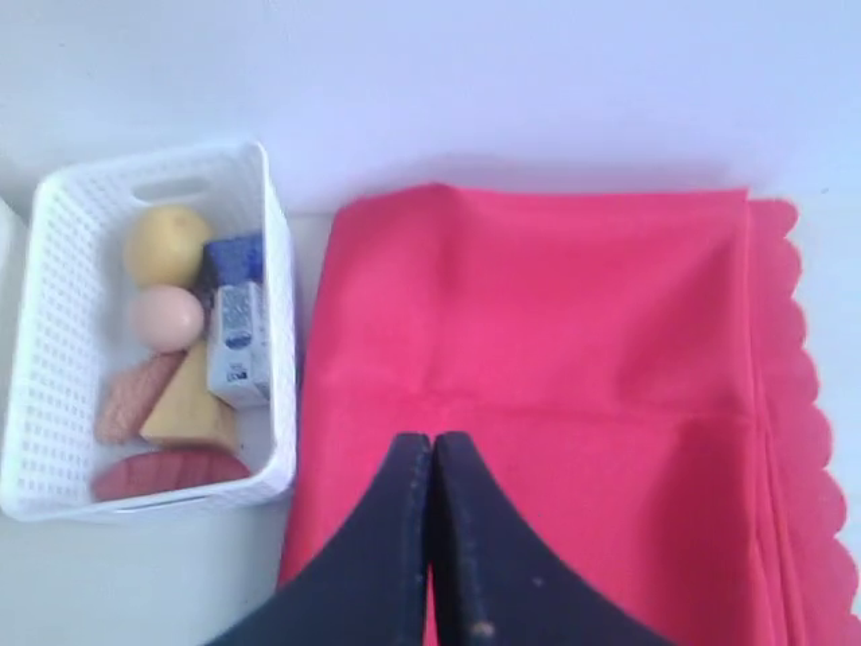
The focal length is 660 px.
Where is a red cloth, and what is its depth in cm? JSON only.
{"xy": [611, 339], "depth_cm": 41.4}
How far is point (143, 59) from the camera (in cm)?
35.5
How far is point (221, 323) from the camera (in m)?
0.414
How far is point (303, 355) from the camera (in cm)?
45.0
